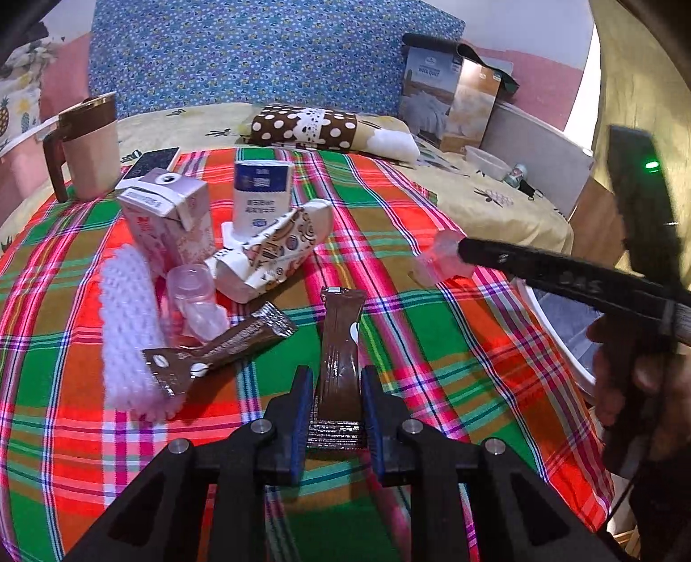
farther of the pink carton near <167, 216> and the surface at <335, 228>:
surface at <335, 228>
the brown sachet wrapper near <339, 341> depth (centimeters):
12.6
the brown sachet wrapper near <339, 341> ↔ the pink carton near <167, 216> distance (centimeters):
10.9
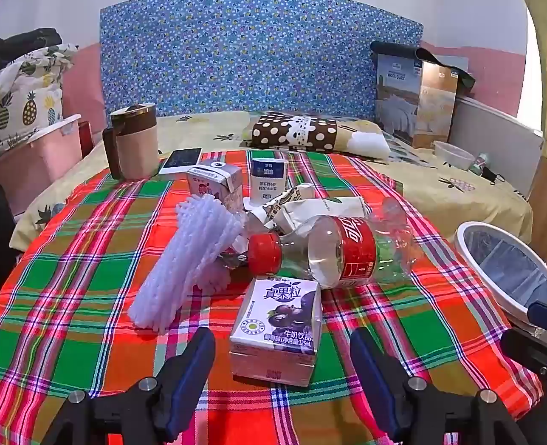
farther of the surface at <91, 378> and the checked cloth near <74, 327>:
checked cloth near <74, 327>
the surface at <173, 405> depth (centimeters):
6.2
the surface at <248, 295> ↔ the purple milk box near <277, 330> distance (centimeters):
3.8
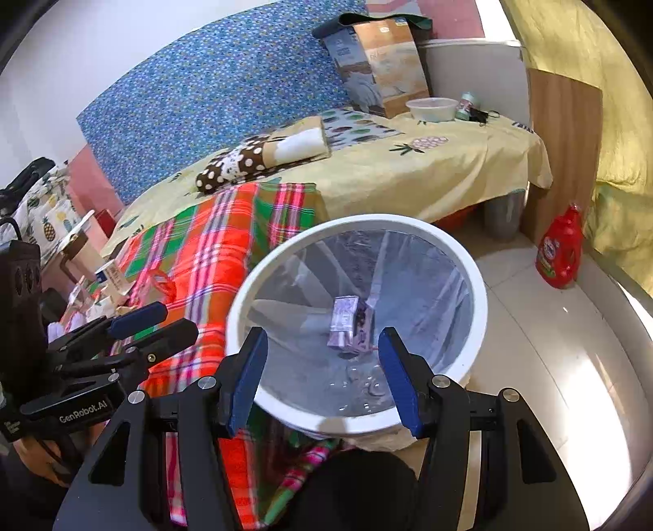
farther of the purple milk carton near <346, 322> and the surface at <490, 257>:
surface at <490, 257>
the surface at <513, 270> depth (centimeters):
72.3
the surface at <466, 346> ↔ the purple milk carton near <346, 322> distance (centimeters):
18.5
